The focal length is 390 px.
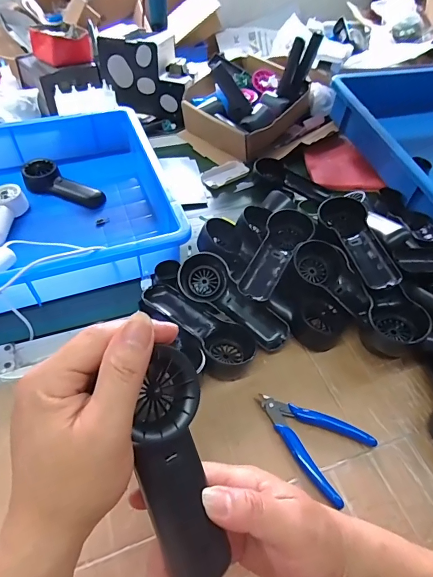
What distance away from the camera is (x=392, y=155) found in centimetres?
63.6

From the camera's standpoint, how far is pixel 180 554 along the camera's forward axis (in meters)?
0.23

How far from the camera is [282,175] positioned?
70.2 cm

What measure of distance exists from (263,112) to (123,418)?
26.81 inches

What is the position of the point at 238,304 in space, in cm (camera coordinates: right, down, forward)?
(2.7, 2.0, 47.8)

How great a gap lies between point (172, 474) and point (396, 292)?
1.081ft

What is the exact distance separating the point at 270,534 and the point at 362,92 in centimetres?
132.5

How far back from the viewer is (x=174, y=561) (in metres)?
0.23

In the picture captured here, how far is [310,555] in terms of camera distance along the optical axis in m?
0.24

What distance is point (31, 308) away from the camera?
0.50 meters

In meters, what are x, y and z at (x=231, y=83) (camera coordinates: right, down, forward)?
(0.028, -0.375, 0.708)

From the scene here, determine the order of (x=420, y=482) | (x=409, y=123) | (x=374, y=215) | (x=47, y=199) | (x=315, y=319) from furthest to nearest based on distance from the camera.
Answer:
(x=409, y=123), (x=47, y=199), (x=374, y=215), (x=315, y=319), (x=420, y=482)

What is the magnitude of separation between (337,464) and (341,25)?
3.623ft

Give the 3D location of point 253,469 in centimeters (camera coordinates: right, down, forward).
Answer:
(2.7, 12.9, 27.4)

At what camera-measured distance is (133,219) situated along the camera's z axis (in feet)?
2.07

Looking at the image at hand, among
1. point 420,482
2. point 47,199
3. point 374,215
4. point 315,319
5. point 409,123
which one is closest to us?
point 420,482

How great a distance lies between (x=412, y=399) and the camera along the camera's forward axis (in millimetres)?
430

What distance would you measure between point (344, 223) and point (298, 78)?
404 millimetres

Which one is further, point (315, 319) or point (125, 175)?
point (125, 175)

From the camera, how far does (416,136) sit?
3.872 ft

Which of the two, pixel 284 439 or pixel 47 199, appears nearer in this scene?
pixel 284 439

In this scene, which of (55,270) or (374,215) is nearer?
(55,270)

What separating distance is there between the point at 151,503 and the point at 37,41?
909 mm
